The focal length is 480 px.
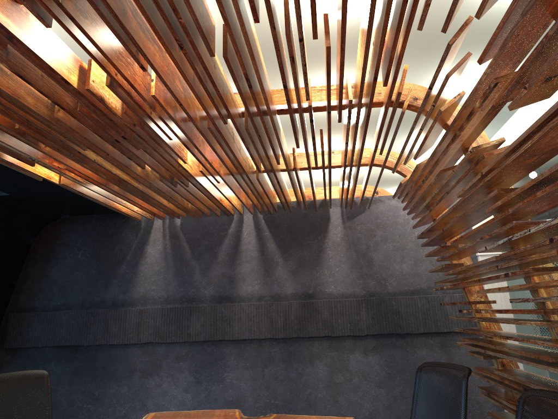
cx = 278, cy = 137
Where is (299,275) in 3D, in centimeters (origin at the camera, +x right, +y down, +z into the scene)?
(28, 187, 647)

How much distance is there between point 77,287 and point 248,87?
5219 mm

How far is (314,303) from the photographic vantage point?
631 cm

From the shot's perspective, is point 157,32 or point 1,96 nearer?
point 157,32

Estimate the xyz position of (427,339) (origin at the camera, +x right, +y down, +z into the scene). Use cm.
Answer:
(188, 255, 604)

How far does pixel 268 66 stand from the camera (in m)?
4.03

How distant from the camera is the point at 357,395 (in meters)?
5.92

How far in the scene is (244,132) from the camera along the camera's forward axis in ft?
12.5

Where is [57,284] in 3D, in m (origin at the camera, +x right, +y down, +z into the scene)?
(-3.14, 2.08, 6.77)

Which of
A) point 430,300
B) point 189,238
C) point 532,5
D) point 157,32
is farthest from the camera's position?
point 189,238

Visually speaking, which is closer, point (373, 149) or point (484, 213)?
point (484, 213)

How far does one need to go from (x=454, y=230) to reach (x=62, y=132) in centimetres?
327

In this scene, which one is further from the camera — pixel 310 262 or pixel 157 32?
pixel 310 262

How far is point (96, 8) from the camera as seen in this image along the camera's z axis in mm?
2127

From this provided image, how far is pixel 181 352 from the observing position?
629cm

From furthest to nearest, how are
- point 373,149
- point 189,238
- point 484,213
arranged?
1. point 189,238
2. point 373,149
3. point 484,213

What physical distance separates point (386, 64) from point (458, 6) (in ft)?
2.03

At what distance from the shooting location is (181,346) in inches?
249

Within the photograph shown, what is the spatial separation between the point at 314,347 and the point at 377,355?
807 millimetres

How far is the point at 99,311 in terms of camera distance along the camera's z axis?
656 cm

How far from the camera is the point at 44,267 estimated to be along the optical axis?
6.87m

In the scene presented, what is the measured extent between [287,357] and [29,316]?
11.9 ft

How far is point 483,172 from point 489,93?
2.02 feet
